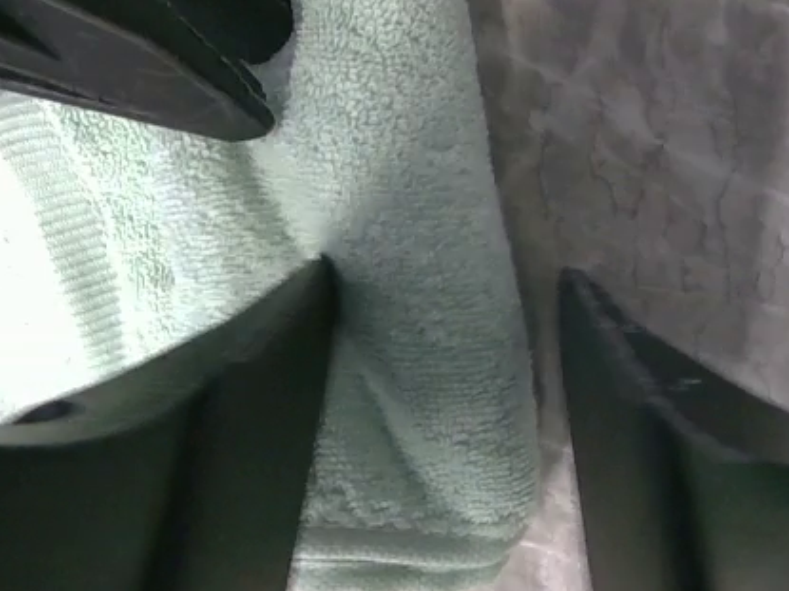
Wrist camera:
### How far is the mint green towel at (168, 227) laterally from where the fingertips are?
5.9 centimetres to the left.

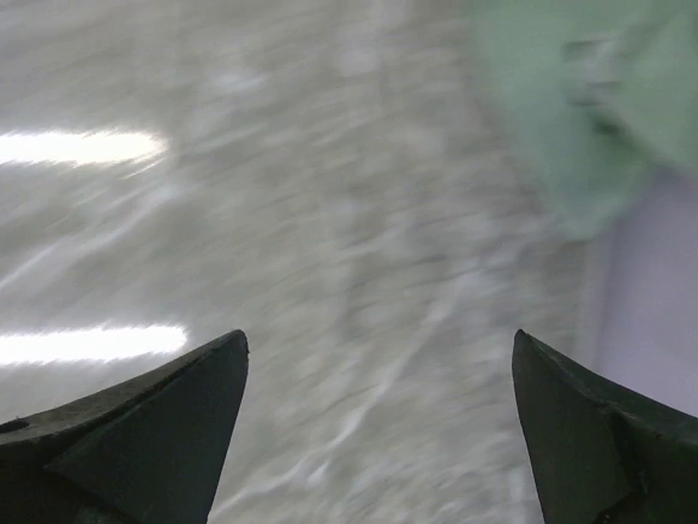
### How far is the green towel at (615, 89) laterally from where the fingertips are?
13.1 centimetres to the right.

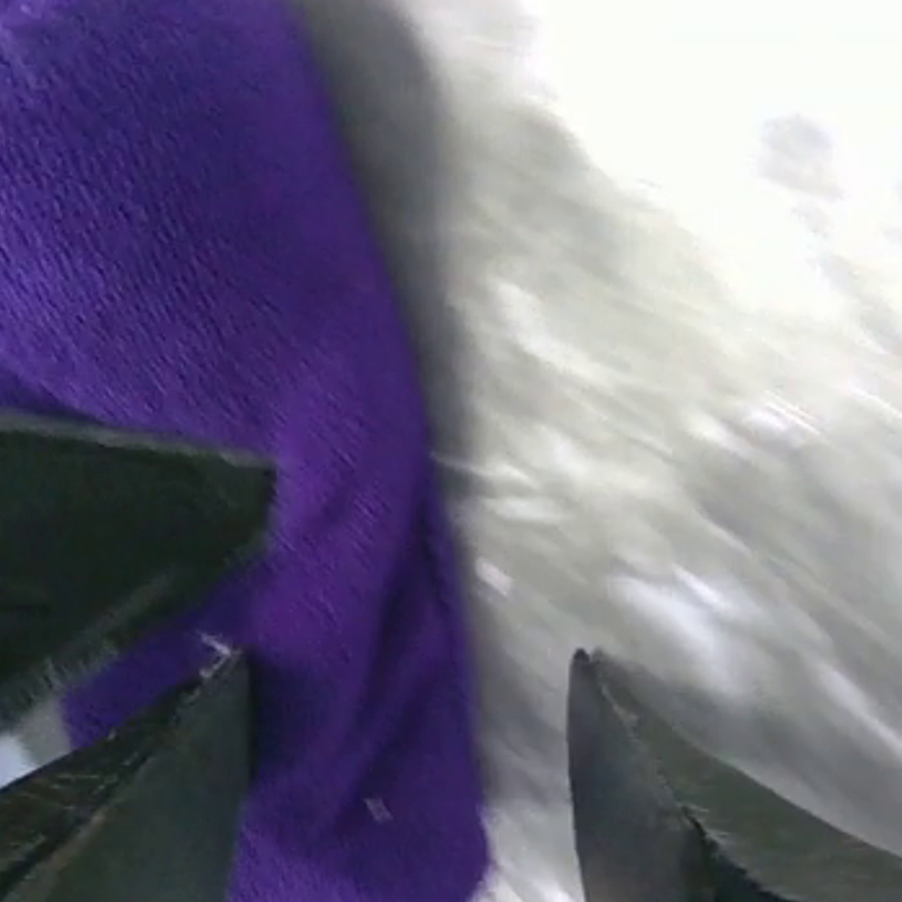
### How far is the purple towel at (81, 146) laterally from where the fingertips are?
3.6 centimetres to the left.

